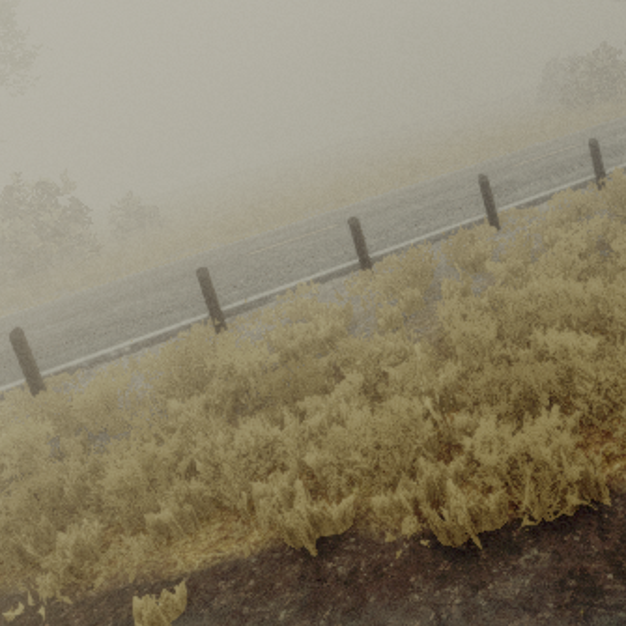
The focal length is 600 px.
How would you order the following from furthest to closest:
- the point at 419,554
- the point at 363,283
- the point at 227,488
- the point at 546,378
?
1. the point at 363,283
2. the point at 227,488
3. the point at 546,378
4. the point at 419,554

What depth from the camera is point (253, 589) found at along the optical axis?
4521mm

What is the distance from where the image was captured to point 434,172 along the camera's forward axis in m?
20.7

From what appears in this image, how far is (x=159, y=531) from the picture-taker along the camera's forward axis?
5404 mm

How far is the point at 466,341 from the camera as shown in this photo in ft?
19.4

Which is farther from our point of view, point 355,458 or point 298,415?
point 298,415

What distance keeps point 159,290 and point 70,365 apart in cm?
329

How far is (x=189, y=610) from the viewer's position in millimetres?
4581

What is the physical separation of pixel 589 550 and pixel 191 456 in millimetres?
3400

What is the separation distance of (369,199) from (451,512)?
14.7m

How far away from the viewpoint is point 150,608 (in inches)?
172

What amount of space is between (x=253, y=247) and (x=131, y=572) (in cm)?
1040

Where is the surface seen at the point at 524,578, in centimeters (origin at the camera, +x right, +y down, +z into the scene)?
(129, 156, 375)

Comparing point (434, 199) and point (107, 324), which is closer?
point (107, 324)

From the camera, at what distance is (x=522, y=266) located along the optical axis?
784cm

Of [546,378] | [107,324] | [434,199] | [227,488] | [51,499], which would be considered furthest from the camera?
[434,199]

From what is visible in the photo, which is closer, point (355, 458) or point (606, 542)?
point (606, 542)

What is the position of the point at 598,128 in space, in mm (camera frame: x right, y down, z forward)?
(9479, -6108, 18056)

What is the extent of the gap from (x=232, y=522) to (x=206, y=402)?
1967 millimetres

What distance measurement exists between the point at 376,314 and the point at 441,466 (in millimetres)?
3344

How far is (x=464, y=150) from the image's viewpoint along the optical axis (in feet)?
72.7

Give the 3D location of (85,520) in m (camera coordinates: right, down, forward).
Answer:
(-1.86, 1.68, 5.71)
